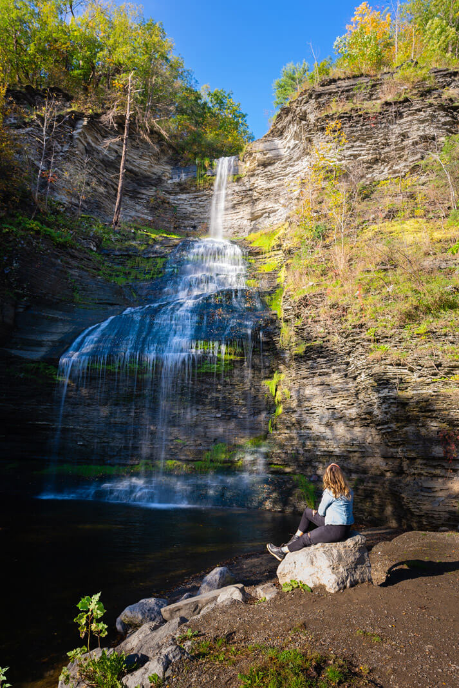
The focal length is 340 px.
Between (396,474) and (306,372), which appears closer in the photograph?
(396,474)

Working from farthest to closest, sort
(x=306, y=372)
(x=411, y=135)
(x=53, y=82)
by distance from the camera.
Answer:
(x=53, y=82), (x=411, y=135), (x=306, y=372)

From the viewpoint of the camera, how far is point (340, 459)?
9.48 metres

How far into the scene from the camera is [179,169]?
28.3 m

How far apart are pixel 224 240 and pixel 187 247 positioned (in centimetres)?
325

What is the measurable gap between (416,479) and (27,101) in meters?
27.9

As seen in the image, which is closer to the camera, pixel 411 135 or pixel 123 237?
pixel 411 135

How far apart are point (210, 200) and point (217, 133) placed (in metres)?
9.24

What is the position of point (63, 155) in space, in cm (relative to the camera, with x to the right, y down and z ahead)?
(-1026, -1166, 2108)

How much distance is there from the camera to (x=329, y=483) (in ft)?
14.7

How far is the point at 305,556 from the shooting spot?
422 cm

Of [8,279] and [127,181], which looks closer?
[8,279]

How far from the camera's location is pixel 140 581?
557cm

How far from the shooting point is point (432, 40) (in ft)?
61.2

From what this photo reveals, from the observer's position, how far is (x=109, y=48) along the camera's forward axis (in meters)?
25.5

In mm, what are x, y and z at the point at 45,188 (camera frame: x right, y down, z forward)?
(-10332, -8707, 19141)

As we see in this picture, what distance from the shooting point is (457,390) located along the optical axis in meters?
7.16

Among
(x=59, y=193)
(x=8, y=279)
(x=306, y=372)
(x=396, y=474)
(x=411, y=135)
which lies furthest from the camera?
(x=59, y=193)

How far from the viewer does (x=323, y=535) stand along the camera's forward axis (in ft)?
14.0

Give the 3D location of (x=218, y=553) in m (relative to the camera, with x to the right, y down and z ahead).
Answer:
(-0.22, 4.20, 6.84)

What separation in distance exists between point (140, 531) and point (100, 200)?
21177mm

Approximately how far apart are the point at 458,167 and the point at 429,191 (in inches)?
46.5

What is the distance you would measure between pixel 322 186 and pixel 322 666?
709 inches
